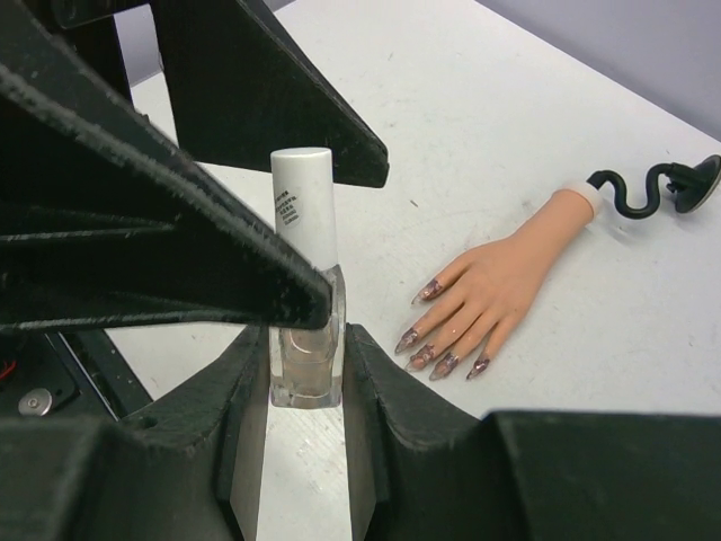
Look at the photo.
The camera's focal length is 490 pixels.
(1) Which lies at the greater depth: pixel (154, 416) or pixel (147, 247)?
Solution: Pixel (147, 247)
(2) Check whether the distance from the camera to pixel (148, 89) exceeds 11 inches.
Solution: Yes
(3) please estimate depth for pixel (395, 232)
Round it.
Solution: 21 inches
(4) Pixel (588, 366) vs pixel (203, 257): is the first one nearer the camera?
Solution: No
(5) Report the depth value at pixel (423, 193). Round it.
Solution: 23 inches
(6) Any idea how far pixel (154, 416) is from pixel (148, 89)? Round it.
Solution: 27 inches
